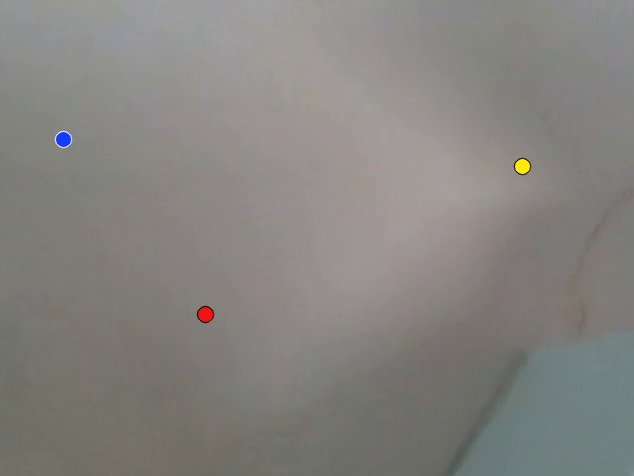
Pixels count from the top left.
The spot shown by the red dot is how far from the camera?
11.5 centimetres.
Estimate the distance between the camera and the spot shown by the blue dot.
10.9 centimetres.
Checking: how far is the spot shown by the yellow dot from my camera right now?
15.3 centimetres.
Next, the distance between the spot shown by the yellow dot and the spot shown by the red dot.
7.7 centimetres.
